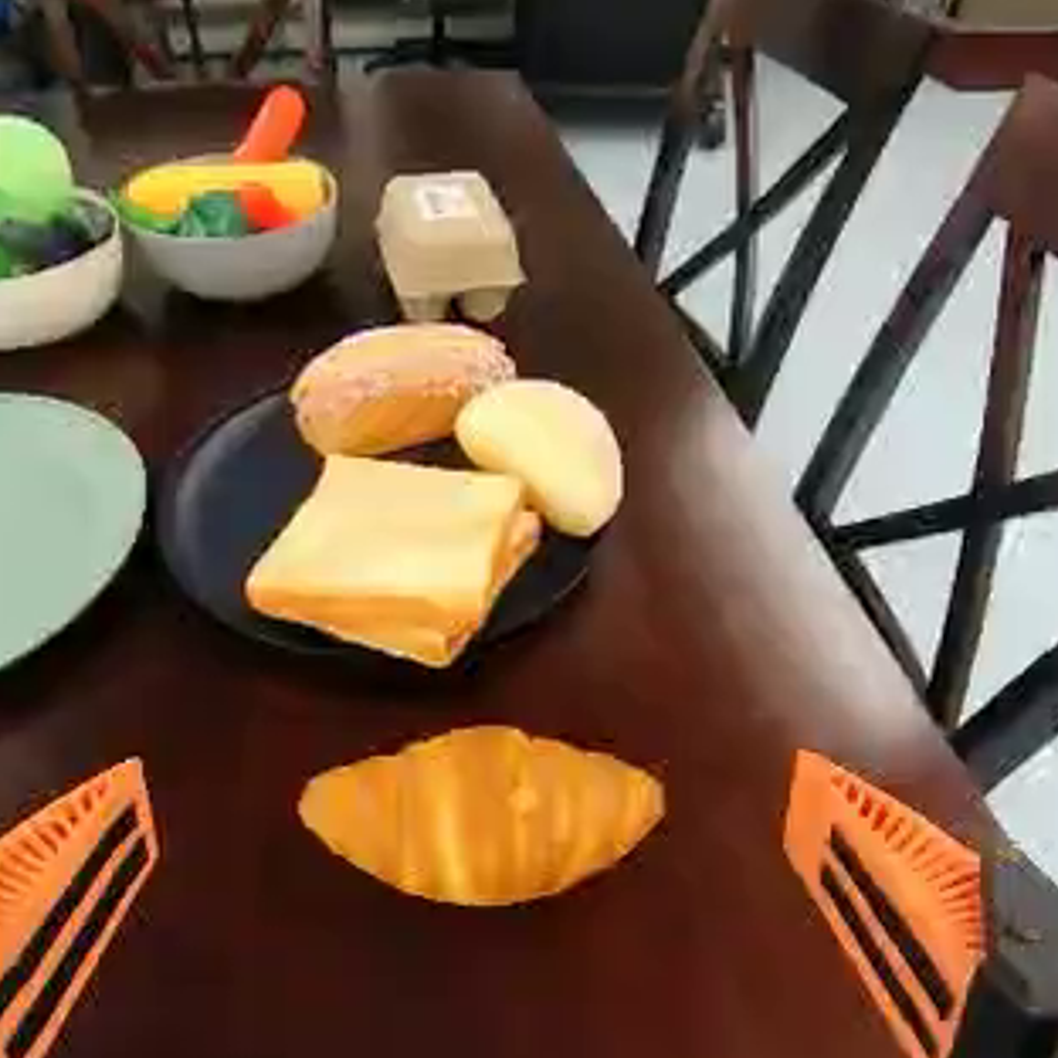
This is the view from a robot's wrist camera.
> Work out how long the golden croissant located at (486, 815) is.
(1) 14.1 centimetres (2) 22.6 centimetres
1
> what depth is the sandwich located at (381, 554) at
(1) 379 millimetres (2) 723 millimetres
1
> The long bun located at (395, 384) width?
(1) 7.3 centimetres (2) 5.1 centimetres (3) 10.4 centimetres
1
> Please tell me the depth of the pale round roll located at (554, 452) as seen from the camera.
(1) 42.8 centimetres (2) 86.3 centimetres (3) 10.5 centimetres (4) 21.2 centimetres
1
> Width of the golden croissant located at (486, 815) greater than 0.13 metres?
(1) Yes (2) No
2
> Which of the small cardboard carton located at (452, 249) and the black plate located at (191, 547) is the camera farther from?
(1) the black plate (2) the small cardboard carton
2
